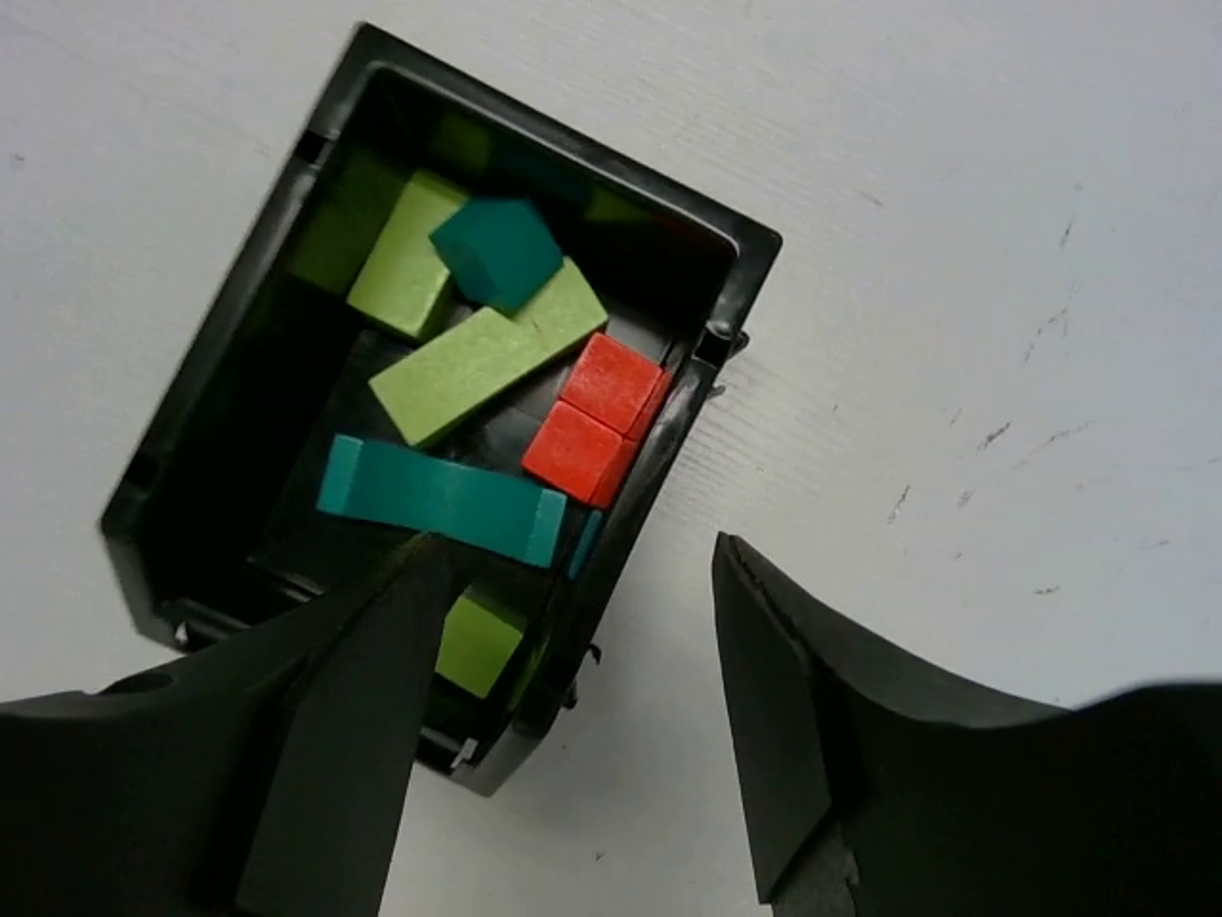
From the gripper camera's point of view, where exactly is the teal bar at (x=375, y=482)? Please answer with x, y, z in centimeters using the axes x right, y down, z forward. [-7.5, 0.4, 23.9]
